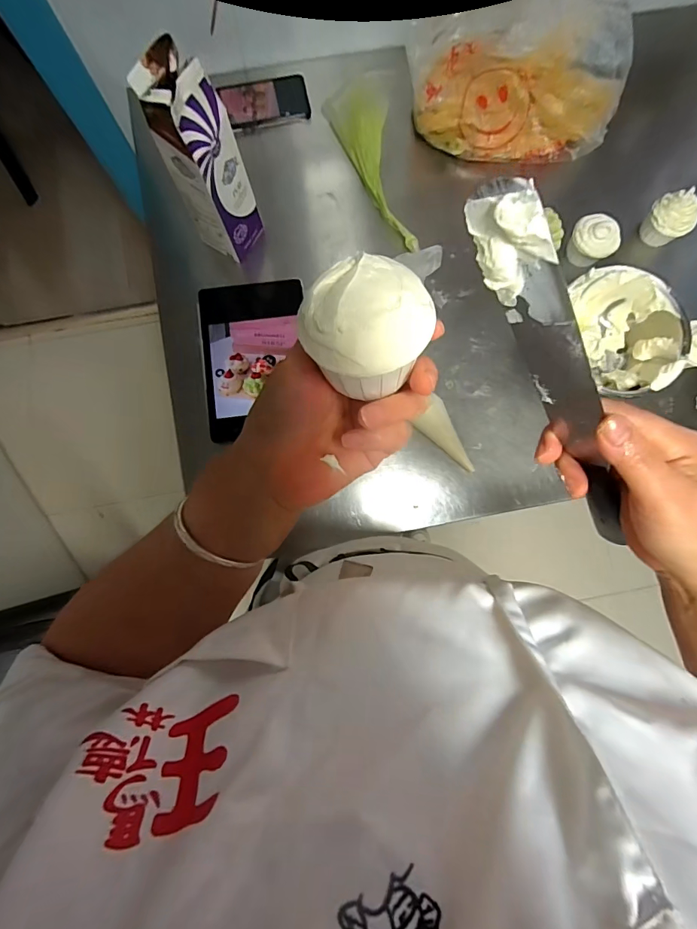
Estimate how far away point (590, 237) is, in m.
0.599
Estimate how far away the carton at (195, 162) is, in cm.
52.3
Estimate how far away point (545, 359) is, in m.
0.221
